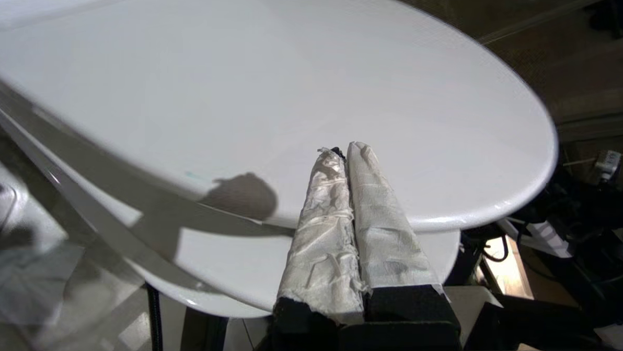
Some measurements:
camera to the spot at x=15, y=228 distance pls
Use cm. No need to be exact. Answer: It's 68 cm away.
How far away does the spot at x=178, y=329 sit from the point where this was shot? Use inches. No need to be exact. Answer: The depth is 33 in.
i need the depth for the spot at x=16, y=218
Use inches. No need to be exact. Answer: Roughly 27 in from the viewpoint.
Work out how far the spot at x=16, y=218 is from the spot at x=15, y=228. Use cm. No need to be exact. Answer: That's roughly 2 cm.
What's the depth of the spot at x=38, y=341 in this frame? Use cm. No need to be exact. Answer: 69 cm, roughly.
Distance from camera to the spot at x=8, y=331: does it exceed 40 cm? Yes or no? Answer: Yes.
